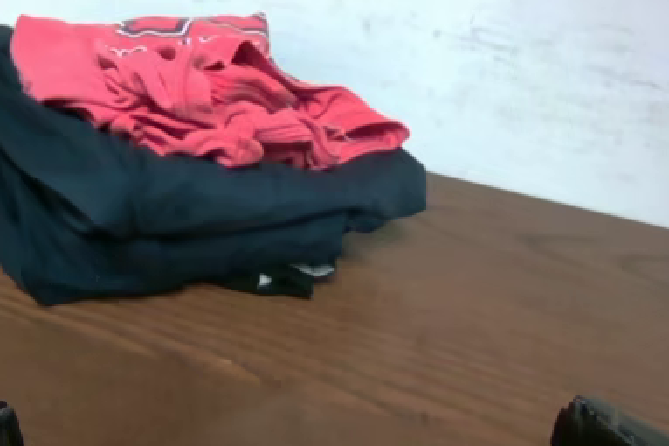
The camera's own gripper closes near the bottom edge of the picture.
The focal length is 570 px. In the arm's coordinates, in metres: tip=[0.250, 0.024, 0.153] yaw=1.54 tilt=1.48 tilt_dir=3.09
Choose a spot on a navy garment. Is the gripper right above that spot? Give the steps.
Navy garment: pixel (117, 219)
Spot straight below the gripper: below the picture
Error right in the picture ~ -0.074 m
Error up in the picture ~ 0.192 m
Picture right, in the arm's axes = (cos(yaw), sin(yaw)) = (cos(1.54), sin(1.54)) = (0.031, 1.000)
Picture up, in the arm's axes = (-sin(yaw), cos(yaw)) = (-1.000, 0.031)
Move = error right * picture right + error up * picture up = -0.074 * (0.031, 1.000) + 0.192 * (-1.000, 0.031) = (-0.194, -0.068) m
New position = tip + move = (0.250, 0.024) + (-0.194, -0.068) = (0.056, -0.044) m
Length of the move = sqrt((-0.194)**2 + (-0.068)**2) = 0.206 m
Lined up (within 0.02 m)? 0.206 >= 0.02, so no
